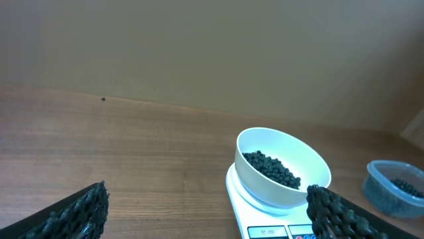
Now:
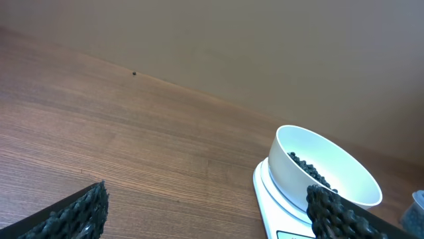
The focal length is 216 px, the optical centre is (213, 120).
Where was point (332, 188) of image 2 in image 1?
[295, 176]
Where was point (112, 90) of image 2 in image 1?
[84, 122]
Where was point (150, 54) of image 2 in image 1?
[114, 77]
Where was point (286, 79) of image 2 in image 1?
[249, 78]
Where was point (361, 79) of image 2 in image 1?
[317, 66]
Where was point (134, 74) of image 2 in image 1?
[103, 99]
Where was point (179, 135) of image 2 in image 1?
[153, 154]
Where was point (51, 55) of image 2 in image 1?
[16, 98]
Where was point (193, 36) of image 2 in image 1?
[153, 54]
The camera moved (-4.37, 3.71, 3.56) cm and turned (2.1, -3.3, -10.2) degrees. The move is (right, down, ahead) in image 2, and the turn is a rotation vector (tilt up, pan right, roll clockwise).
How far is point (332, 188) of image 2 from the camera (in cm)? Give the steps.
Match in image 1: (295, 176)
Lens distortion: small
Without the rotation = (295, 176) rotated by (-2.1, 3.3, 10.2) degrees = (298, 201)
Shift in x = 298 - 332 = -34 px
Pixels from centre = 298 - 213 = 85 px
Depth = (focal length * move right - pixels from centre * move ahead) / shift = (216 * (-4.37) - 85 * 3.56) / (-34) = (-943.92 - 302.6) / (-34) = -1246.52 / (-34) = 36.7 cm
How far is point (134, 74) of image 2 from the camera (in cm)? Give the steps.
Match in image 1: (103, 99)
Lens distortion: small
Without the rotation = (103, 99) rotated by (-2.1, 3.3, 10.2) degrees = (123, 90)
Shift in y = 90 - 74 = 16 px
Pixels from centre = 90 - 120 = -30 px
Depth = (focal length * move down - pixels from centre * move ahead) / shift = (216 * 3.71 - (-30) * 3.56) / 16 = (801.36 - (-106.8)) / 16 = 908.16 / 16 = 56.8 cm
